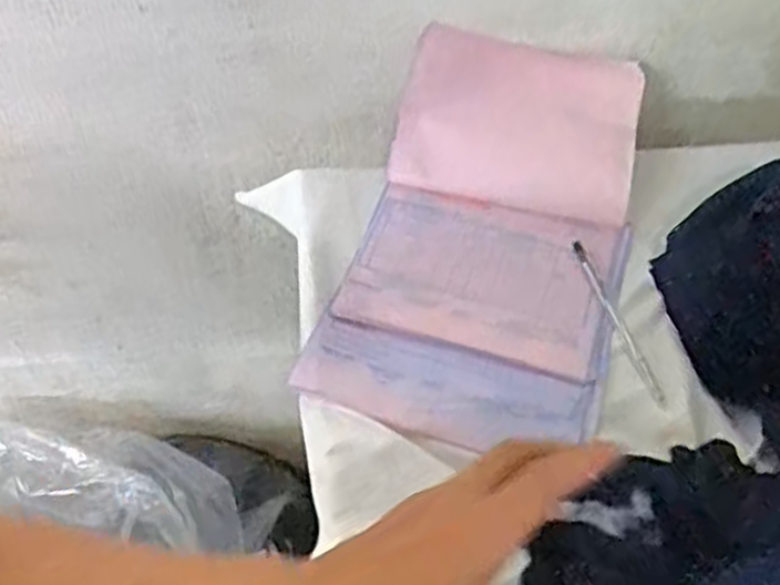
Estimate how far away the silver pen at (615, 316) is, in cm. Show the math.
Edge pixels: (572, 241), (664, 407)
True span across the line of sight ≈ 13.4 cm
Span in the image = sqrt((664 - 572)^2 + (407 - 241)^2) = 190 px
Focal length ≈ 830 px
Distance = focal length * true span / span in the image = 830 * 13.4 / 190 = 58.5 cm
